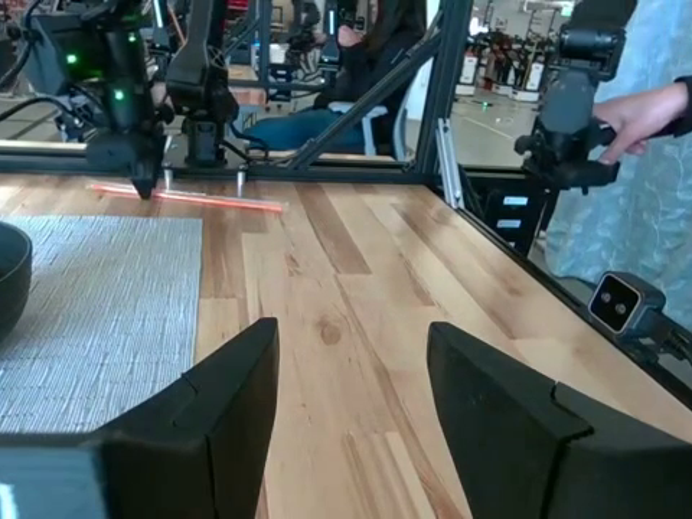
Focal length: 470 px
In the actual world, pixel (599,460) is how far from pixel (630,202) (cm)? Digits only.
261.3
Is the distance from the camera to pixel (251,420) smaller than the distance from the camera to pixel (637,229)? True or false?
true
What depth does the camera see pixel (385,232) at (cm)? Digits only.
63.2
